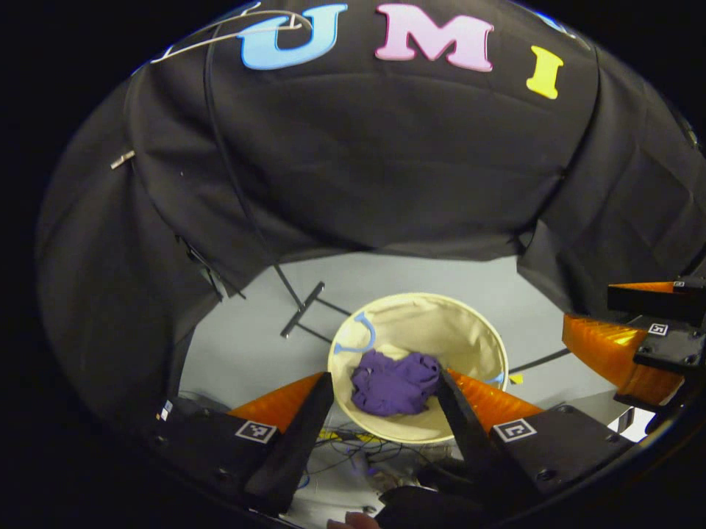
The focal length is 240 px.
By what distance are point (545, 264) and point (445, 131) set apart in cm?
98.8

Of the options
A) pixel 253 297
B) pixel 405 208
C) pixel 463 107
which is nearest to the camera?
pixel 463 107

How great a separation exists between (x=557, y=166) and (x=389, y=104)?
2.393 ft

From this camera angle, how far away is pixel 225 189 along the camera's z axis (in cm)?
75.5

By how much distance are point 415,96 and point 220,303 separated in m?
1.336

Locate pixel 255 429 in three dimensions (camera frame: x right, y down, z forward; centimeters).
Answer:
(-4.3, 7.4, 6.6)

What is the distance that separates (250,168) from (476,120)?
0.737 m

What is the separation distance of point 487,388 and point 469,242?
1.057 metres

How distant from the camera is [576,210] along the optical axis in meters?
0.679

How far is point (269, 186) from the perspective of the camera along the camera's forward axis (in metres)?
0.750

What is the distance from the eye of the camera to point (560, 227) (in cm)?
79.9

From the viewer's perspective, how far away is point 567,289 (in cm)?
86.1

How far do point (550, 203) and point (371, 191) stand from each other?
859 mm

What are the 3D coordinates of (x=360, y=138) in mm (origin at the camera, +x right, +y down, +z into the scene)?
(11, -419, 599)

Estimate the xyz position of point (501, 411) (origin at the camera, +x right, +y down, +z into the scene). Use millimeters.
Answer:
(67, 80, 73)

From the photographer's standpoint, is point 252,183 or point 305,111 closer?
point 305,111

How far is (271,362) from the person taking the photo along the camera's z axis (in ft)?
2.797

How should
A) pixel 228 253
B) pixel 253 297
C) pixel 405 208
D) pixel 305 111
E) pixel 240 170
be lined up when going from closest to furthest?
pixel 305 111, pixel 240 170, pixel 405 208, pixel 228 253, pixel 253 297

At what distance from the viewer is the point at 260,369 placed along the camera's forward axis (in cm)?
83.2

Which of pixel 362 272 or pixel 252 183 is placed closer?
pixel 252 183

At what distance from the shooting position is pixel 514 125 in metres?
0.485

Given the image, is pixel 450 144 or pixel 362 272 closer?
pixel 450 144

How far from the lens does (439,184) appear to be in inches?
28.81
